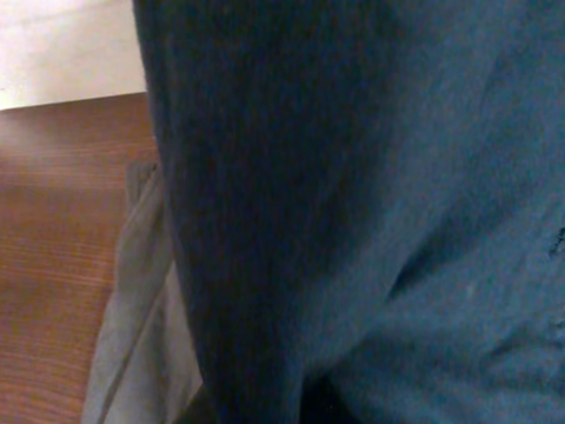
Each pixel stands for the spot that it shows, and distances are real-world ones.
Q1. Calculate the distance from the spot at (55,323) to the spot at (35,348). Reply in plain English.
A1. Taking depth into account, the spot at (55,323) and the spot at (35,348) are 0.022 m apart.

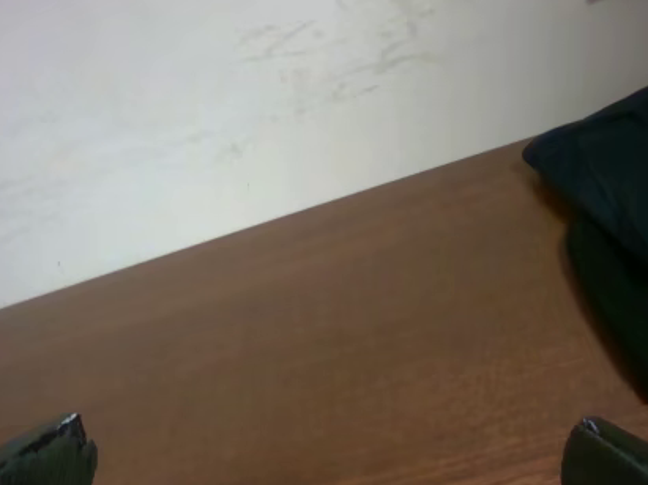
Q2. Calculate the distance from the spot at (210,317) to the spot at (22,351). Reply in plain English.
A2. Taking depth into account, the spot at (210,317) and the spot at (22,351) are 0.226 m apart.

